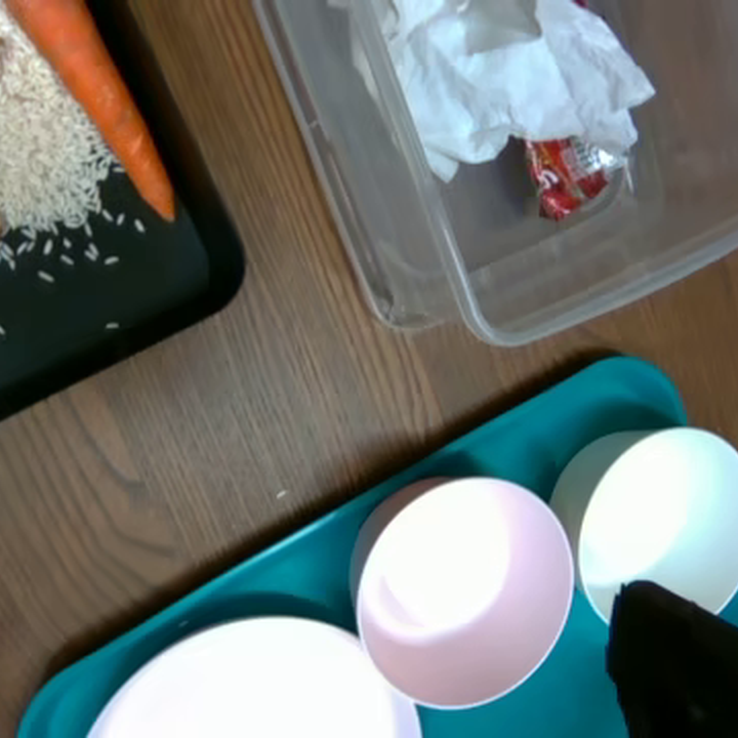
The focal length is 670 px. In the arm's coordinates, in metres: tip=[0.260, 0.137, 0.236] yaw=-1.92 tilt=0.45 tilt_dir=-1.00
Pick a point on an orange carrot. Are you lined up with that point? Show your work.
Orange carrot: at (91, 68)
Spot straight below the gripper: (154, 387)
Error right in the picture: about -0.028 m
Error up in the picture: about 0.140 m
Picture right, in the arm's axes = (cos(yaw), sin(yaw)) = (cos(-1.92), sin(-1.92)) = (-0.342, -0.940)
Picture up, in the arm's axes = (-sin(yaw), cos(yaw)) = (0.940, -0.342)
Move = error right * picture right + error up * picture up = -0.028 * (-0.342, -0.940) + 0.140 * (0.940, -0.342) = (0.141, -0.022) m
New position = tip + move = (0.260, 0.137) + (0.141, -0.022) = (0.401, 0.115) m
Distance to move = sqrt(0.141^2 + (-0.022)^2) = 0.143 m
Lined up (within 0.02 m)? 0.143 >= 0.02, so no
